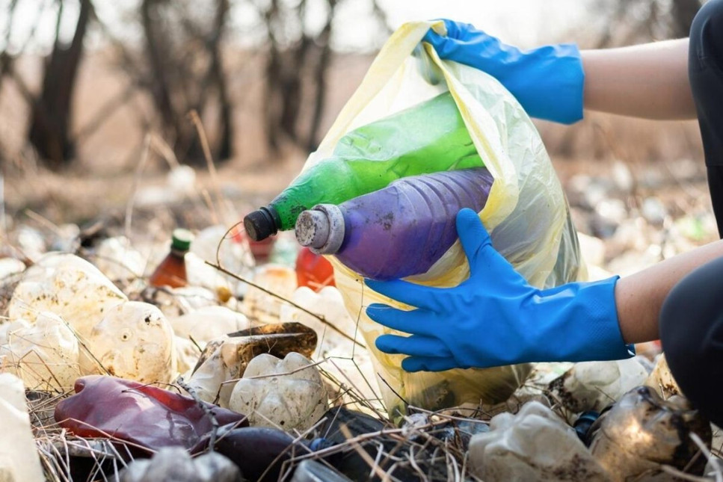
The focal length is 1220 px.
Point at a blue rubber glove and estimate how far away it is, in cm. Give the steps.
Position in the image: (496, 314)
Endpoints: (366, 310), (615, 321)
Size in the image = √((615 - 366)² + (321 - 310)²) = 249 px
True size ≈ 26.3 cm
Distance = focal length × true size / size in the image = 1220 × 26.3 / 249 = 128.9 cm
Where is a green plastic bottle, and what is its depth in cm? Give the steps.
Position in the image: (374, 161)
Endpoints: (244, 224), (461, 121)
Size in the image = √((461 - 244)² + (224 - 121)²) = 240 px
True size ≈ 26.5 cm
Distance = focal length × true size / size in the image = 1220 × 26.5 / 240 = 134.7 cm
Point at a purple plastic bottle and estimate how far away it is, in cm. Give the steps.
Position in the image: (395, 223)
Endpoints: (303, 245), (488, 194)
Size in the image = √((488 - 303)² + (245 - 194)²) = 192 px
True size ≈ 19.5 cm
Distance = focal length × true size / size in the image = 1220 × 19.5 / 192 = 123.9 cm
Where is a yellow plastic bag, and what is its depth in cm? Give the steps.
Position in the image: (505, 213)
Endpoints: (439, 22), (478, 401)
Size in the image = √((478 - 439)² + (401 - 22)²) = 381 px
True size ≈ 44.1 cm
Distance = focal length × true size / size in the image = 1220 × 44.1 / 381 = 141.2 cm
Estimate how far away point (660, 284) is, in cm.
123.2
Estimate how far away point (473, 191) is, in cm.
131.4
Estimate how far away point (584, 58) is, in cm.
163.9
